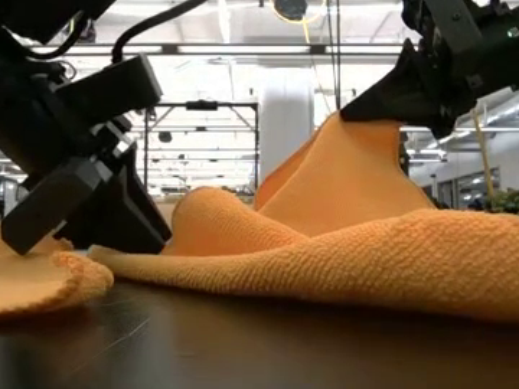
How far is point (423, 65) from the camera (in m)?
0.36
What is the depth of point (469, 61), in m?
0.30
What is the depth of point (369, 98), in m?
0.39
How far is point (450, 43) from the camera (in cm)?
29.9
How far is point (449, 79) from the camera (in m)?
0.32
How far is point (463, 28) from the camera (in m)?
0.30
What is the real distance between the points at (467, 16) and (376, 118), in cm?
11.7
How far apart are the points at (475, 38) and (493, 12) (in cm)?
9.5
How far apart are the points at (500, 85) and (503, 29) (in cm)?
4.3
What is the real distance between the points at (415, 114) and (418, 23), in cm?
8.8
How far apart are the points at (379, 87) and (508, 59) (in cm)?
9.4
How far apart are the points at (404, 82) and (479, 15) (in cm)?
7.3
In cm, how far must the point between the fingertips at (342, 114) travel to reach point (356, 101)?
1.7
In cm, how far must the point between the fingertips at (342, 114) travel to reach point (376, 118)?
2.9
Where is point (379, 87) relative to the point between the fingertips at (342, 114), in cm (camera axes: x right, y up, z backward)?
2.7, 2.0, 2.0
